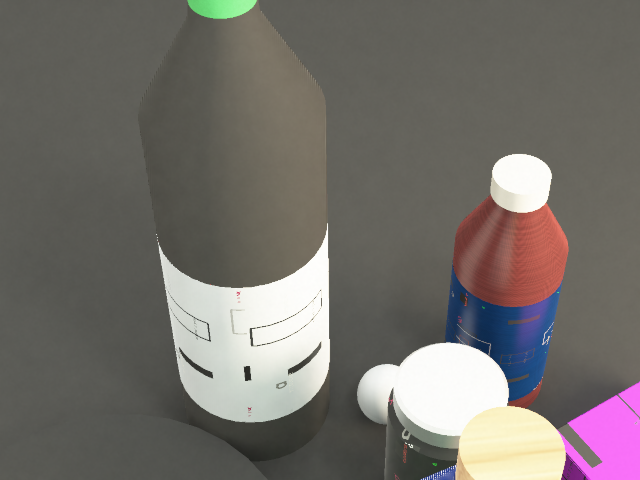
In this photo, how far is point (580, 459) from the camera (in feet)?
2.194

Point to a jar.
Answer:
(437, 407)

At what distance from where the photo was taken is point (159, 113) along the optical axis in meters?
0.540

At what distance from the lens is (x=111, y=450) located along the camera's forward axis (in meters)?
0.694

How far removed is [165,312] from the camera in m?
0.782

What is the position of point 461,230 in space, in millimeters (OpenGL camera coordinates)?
(77, 5, -655)

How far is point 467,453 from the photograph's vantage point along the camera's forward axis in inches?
13.42

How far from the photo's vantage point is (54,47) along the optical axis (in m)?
0.973

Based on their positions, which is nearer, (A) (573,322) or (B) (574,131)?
(A) (573,322)

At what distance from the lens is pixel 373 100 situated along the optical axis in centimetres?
92.3

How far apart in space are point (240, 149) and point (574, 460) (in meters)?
0.276

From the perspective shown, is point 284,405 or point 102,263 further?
point 102,263

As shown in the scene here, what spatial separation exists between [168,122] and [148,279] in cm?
28.0

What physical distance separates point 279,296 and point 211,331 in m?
0.044

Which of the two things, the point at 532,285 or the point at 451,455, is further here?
the point at 532,285

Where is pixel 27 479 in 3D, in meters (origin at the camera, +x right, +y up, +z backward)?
(-0.166, -0.136, -0.682)

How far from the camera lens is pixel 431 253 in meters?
0.814

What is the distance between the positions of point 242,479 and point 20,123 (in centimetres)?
37.2
